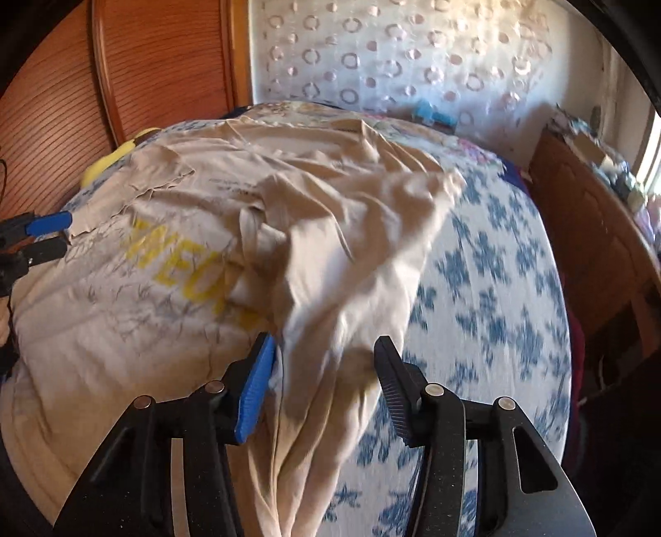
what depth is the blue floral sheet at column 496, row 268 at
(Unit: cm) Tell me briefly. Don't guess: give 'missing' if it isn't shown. Somewhere near 18.0 centimetres.
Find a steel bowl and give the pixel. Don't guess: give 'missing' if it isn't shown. missing
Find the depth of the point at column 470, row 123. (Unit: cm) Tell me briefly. About 143.6 centimetres.
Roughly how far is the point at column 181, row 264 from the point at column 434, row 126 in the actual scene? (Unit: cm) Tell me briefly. Roughly 184.2 centimetres.
